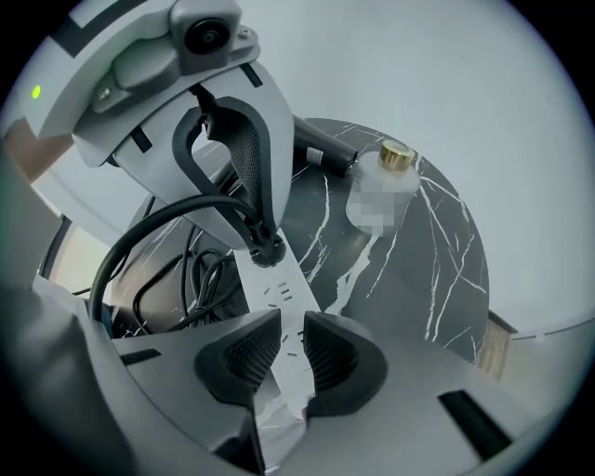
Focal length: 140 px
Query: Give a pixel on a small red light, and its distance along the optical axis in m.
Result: No small red light in view, so I can't say.
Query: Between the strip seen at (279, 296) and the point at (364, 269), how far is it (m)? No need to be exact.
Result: 0.09 m.
